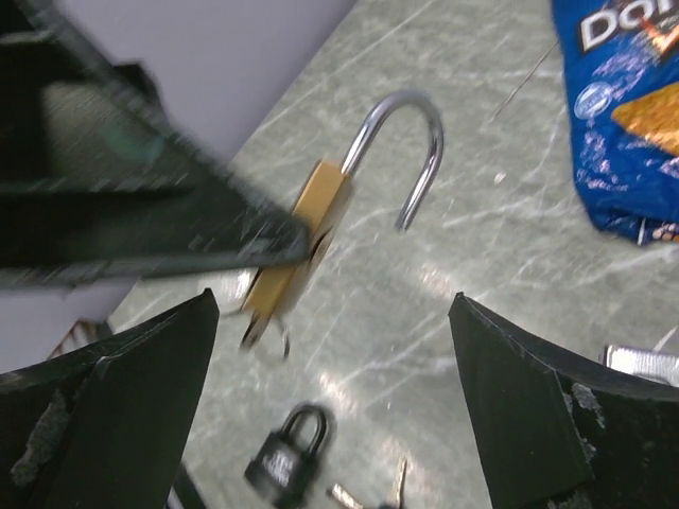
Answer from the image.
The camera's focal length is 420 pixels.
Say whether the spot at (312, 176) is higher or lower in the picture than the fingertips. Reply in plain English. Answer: The spot at (312, 176) is higher in the picture.
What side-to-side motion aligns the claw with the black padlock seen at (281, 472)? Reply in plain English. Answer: About 2.0 inches to the left, I think.
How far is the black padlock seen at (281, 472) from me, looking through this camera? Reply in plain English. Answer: About 14.2 inches from the camera.
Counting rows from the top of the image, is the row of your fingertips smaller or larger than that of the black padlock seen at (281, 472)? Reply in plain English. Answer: The row number is smaller for the fingertips.
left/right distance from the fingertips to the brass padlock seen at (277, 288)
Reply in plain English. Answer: 0.6 inches to the left, more or less.
